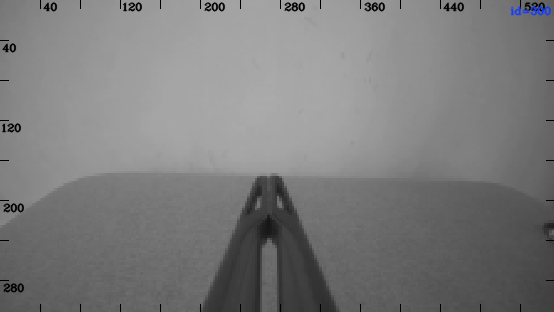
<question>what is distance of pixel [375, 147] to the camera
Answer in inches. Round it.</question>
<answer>24 in</answer>
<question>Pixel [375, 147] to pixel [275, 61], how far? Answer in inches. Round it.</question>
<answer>14 in</answer>
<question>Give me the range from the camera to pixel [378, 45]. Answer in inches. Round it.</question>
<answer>19 in</answer>
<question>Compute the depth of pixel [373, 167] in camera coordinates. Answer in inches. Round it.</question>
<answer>25 in</answer>
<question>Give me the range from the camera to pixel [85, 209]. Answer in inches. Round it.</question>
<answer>14 in</answer>
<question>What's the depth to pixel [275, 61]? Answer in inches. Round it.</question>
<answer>20 in</answer>
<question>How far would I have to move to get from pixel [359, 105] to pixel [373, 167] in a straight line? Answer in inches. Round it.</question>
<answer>8 in</answer>
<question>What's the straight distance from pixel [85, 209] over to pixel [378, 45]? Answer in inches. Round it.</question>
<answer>26 in</answer>
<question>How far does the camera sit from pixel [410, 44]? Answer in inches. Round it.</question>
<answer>19 in</answer>
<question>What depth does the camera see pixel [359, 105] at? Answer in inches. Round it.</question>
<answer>22 in</answer>
